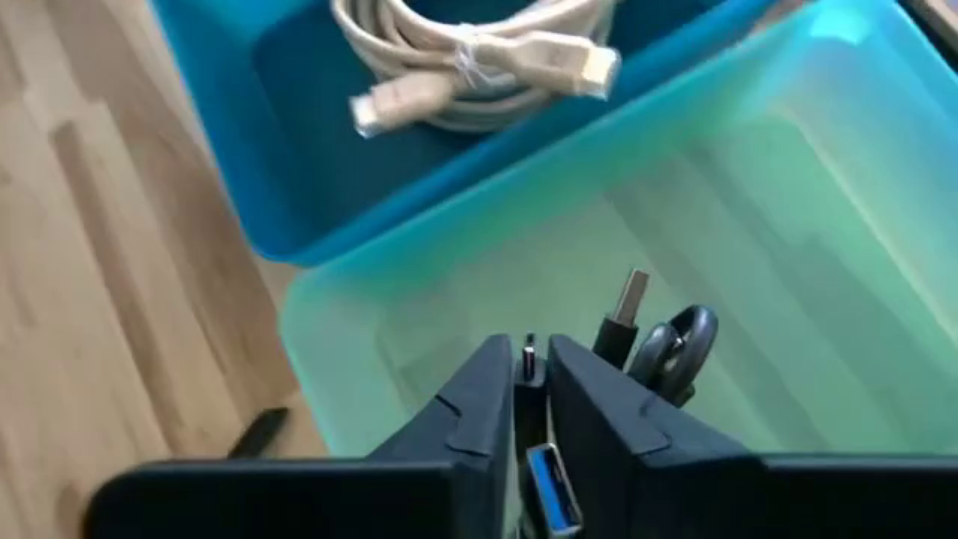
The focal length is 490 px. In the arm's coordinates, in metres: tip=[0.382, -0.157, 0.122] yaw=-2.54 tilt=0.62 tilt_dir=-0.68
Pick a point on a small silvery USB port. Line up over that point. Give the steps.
Small silvery USB port: at (563, 508)
Going straight down, the gripper lands at: (563, 371)
Offset right in the image ≈ 0.007 m
Offset up in the image ≈ -0.028 m
Image right, in the arm's axes = (cos(yaw), sin(yaw)) = (cos(-2.54), sin(-2.54)) = (-0.824, -0.566)
Image up, in the arm's axes = (-sin(yaw), cos(yaw)) = (0.566, -0.824)
Move = offset right × image right + offset up × image up = 0.007 × (-0.824, -0.566) + (-0.028) × (0.566, -0.824) = (-0.022, 0.019) m
New position = tip + move = (0.382, -0.157) + (-0.022, 0.019) = (0.360, -0.138) m
Distance to move = √((-0.022)² + 0.019²) = 0.029 m
Lined up before the move (within 0.02 m)? 0.029 ≥ 0.02, so no
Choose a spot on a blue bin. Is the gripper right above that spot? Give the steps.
Blue bin: at (324, 186)
Going straight down, the gripper lands at: (563, 371)
Offset right in the image ≈ -0.128 m
Offset up in the image ≈ 0.101 m
Image right, in the arm's axes = (cos(yaw), sin(yaw)) = (cos(-2.54), sin(-2.54)) = (-0.824, -0.566)
Image up, in the arm's axes = (-sin(yaw), cos(yaw)) = (0.566, -0.824)
Move = offset right × image right + offset up × image up = -0.128 × (-0.824, -0.566) + 0.101 × (0.566, -0.824) = (0.163, -0.011) m
New position = tip + move = (0.382, -0.157) + (0.163, -0.011) = (0.545, -0.168) m
Distance to move = √(0.163² + (-0.011)²) = 0.163 m
Lined up (within 0.02 m)? 0.163 ≥ 0.02, so no
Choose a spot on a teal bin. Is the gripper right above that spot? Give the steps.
Teal bin: at (759, 186)
Going straight down, the gripper lands at: (563, 371)
Offset right in the image ≈ 0.095 m
Offset up in the image ≈ 0.086 m
Image right, in the arm's axes = (cos(yaw), sin(yaw)) = (cos(-2.54), sin(-2.54)) = (-0.824, -0.566)
Image up, in the arm's axes = (-sin(yaw), cos(yaw)) = (0.566, -0.824)
Move = offset right × image right + offset up × image up = 0.095 × (-0.824, -0.566) + 0.086 × (0.566, -0.824) = (-0.030, -0.125) m
New position = tip + move = (0.382, -0.157) + (-0.030, -0.125) = (0.352, -0.282) m
Distance to move = √((-0.030)² + (-0.125)²) = 0.129 m
Lined up (within 0.02 m)? 0.129 ≥ 0.02, so no
